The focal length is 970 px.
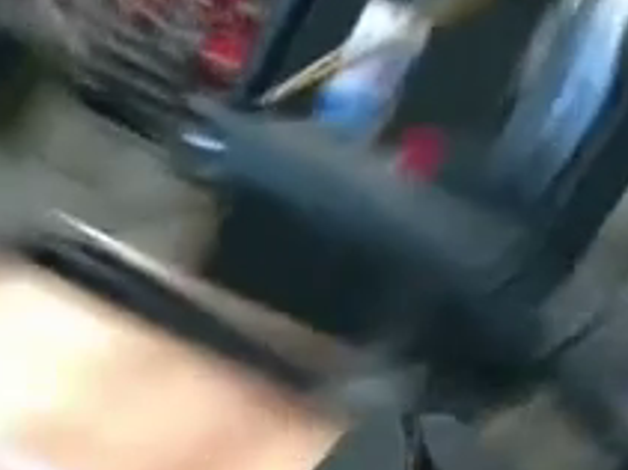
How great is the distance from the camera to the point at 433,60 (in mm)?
1462

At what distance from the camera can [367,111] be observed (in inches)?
57.16

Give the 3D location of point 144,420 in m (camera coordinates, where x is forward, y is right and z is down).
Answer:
(0.524, -0.093, 0.102)

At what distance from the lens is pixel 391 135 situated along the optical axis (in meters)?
1.469

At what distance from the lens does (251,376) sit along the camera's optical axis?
2.117ft

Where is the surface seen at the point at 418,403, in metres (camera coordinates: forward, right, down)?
(0.788, 0.086, 0.139)

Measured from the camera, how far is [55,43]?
3.246m

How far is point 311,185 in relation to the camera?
3.414 feet

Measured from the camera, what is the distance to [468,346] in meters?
0.784

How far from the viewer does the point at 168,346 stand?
633 millimetres

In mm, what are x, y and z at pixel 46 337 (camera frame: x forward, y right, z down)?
(567, -158, 61)

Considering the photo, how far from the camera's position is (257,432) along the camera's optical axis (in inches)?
22.53
